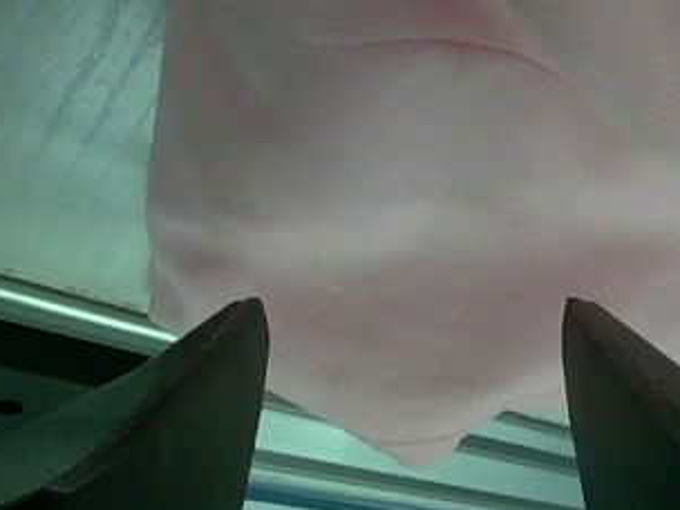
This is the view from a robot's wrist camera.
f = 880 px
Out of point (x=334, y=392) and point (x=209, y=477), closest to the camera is point (x=209, y=477).
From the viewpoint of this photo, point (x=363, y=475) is 10.2 inches away.
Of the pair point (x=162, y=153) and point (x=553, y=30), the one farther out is point (x=162, y=153).
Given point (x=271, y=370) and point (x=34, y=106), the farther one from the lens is point (x=271, y=370).
